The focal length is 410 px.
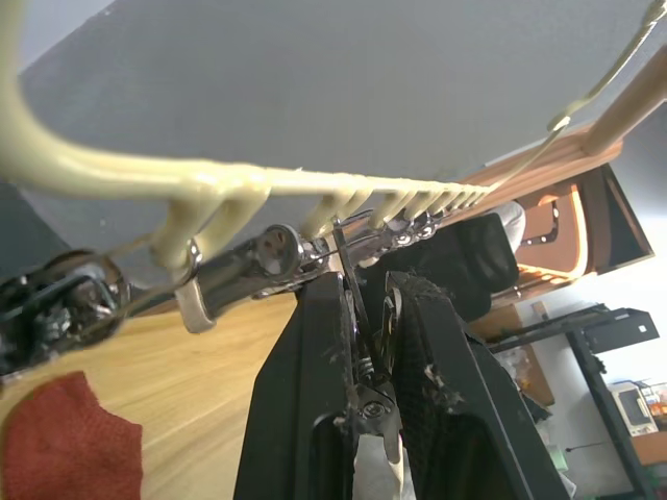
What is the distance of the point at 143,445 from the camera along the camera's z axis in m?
0.293

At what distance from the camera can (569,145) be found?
427 millimetres

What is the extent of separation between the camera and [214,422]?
0.371 metres

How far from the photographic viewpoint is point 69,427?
0.833 feet

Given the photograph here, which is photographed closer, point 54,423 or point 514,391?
point 514,391

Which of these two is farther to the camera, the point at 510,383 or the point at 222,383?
the point at 222,383

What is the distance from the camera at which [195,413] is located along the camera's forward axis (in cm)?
35.4

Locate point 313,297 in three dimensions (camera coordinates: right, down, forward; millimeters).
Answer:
(-3, 10, 79)

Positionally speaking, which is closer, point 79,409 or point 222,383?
point 79,409

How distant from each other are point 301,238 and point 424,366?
1.48 inches

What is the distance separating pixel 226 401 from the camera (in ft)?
1.304

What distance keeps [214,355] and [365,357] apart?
0.346 metres

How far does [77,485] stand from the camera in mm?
245

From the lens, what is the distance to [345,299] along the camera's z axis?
0.264 feet

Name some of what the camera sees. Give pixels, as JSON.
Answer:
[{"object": "dark metal clip", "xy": [359, 314]}]

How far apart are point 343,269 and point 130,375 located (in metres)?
0.273

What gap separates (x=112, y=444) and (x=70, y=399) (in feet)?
0.135

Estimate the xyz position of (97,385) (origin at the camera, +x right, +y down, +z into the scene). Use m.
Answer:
(-0.159, 0.096, 0.280)
